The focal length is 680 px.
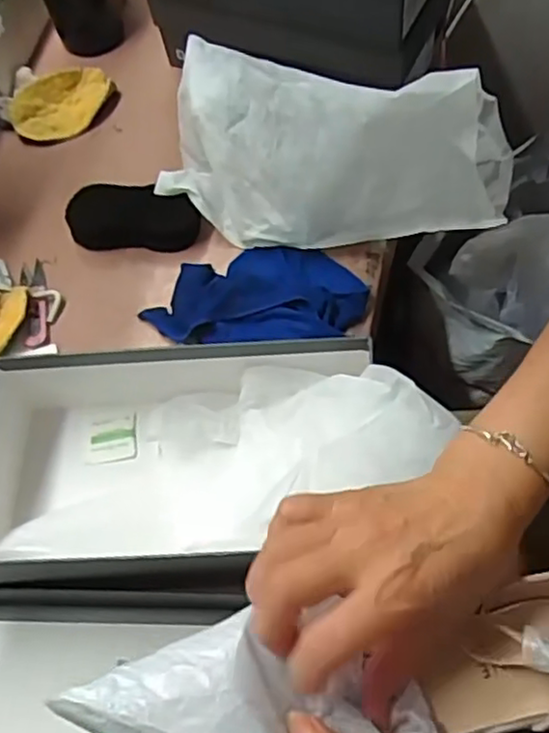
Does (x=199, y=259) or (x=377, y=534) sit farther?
(x=199, y=259)

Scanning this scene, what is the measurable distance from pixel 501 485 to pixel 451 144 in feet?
0.970

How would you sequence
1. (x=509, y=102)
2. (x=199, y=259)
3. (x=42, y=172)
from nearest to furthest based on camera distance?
(x=199, y=259)
(x=42, y=172)
(x=509, y=102)

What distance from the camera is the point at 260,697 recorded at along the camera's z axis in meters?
0.308

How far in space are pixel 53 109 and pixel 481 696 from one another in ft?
2.326

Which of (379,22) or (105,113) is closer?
(379,22)

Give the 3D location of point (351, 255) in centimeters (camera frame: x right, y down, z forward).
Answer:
(7.4, -10.6, 63.3)

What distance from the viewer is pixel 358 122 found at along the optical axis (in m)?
0.524

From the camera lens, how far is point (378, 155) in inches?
20.82

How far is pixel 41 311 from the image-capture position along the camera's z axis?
65.0 centimetres

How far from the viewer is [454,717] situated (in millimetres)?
322

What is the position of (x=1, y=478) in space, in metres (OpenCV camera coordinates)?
(-0.213, 0.087, 0.557)

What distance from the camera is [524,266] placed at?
2.315ft

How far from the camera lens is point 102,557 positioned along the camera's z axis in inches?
17.75

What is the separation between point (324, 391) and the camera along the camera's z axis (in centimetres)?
49.6

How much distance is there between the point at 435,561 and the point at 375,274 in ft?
1.231

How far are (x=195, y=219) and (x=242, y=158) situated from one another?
74mm

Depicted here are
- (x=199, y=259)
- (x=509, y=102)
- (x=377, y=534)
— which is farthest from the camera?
(x=509, y=102)

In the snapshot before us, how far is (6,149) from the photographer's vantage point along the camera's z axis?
2.457 feet

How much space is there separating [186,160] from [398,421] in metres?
0.405

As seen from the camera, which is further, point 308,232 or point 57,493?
point 308,232

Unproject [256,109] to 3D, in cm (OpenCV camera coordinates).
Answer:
(-1.6, -23.6, 61.1)

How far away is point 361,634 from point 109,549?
0.737ft
